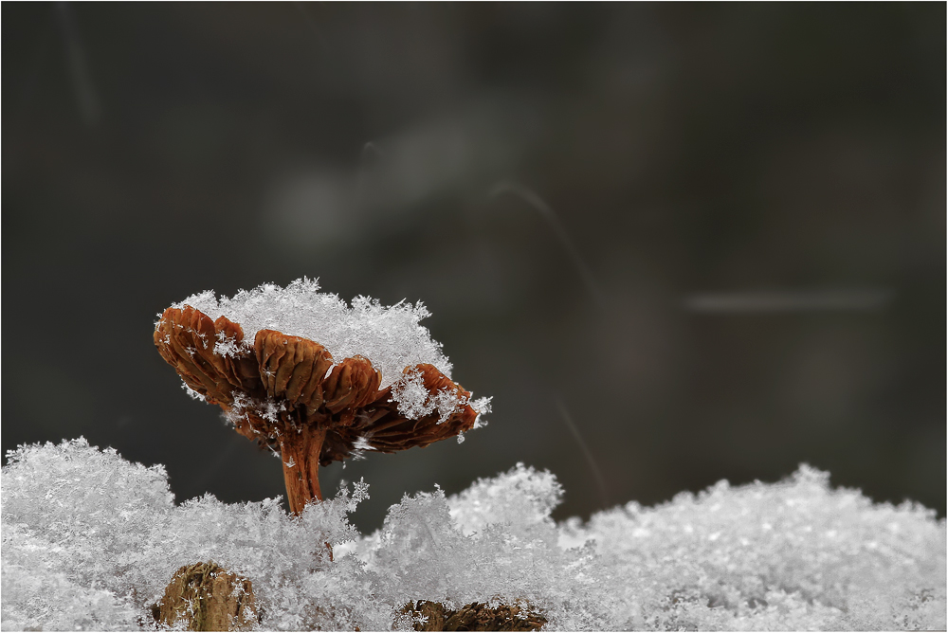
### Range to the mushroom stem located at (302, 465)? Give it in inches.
3.3 inches.

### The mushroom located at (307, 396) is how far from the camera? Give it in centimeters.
I'd estimate 7.6 centimeters.

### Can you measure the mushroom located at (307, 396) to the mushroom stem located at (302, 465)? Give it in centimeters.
roughly 1.0 centimeters

